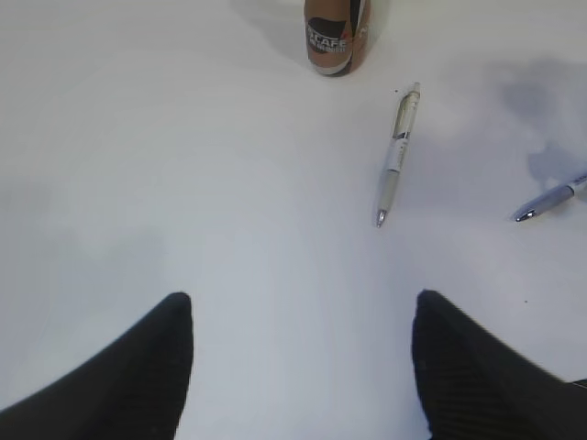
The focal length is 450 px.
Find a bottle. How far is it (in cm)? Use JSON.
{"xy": [337, 23], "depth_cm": 37.1}
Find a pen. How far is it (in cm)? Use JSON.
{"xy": [408, 105], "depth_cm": 42.9}
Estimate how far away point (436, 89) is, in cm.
44.0
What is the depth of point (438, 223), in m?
0.41
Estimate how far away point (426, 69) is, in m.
0.45
